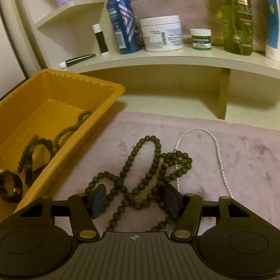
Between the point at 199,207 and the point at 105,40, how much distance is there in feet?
1.107

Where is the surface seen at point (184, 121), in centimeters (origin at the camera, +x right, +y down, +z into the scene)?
(6.6, -2.9, 23.6)

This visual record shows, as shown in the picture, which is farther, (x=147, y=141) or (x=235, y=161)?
(x=147, y=141)

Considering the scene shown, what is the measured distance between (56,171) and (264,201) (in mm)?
246

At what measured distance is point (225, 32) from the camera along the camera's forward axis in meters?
0.169

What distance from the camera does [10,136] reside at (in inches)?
9.65

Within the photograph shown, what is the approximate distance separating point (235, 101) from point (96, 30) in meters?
0.290

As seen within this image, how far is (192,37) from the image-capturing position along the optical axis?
0.199 meters

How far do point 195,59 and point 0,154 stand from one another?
0.362 metres

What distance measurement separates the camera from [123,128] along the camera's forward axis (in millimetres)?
250

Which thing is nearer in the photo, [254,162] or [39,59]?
[254,162]

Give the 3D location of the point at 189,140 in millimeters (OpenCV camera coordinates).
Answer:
(65, 1, 204)

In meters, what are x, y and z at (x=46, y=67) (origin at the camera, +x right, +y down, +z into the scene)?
(-0.291, -0.234, 0.411)

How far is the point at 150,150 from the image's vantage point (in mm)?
205

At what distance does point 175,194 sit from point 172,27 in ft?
0.716

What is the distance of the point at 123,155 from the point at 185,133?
8.9cm

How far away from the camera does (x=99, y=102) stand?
27.1 cm

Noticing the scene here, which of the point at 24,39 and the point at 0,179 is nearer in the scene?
the point at 0,179

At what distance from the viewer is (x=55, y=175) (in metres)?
0.189

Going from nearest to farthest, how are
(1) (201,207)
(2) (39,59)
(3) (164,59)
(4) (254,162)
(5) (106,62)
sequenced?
(1) (201,207) < (4) (254,162) < (3) (164,59) < (5) (106,62) < (2) (39,59)

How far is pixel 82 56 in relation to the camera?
0.304 metres

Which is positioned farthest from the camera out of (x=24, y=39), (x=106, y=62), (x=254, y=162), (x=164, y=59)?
(x=24, y=39)

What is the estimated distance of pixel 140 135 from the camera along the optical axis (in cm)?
22.9
